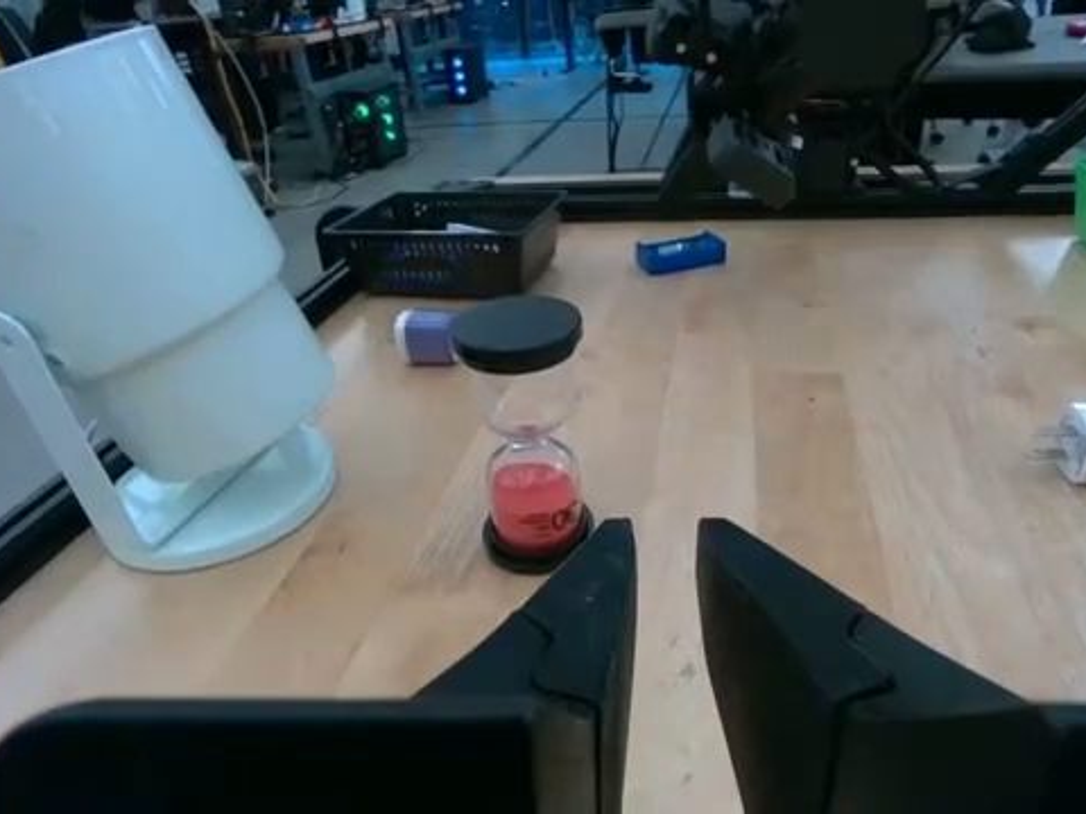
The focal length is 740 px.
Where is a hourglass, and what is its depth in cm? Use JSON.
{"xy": [519, 335], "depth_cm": 24.2}
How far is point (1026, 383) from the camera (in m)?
0.376
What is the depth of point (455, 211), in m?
0.603
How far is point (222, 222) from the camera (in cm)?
26.3
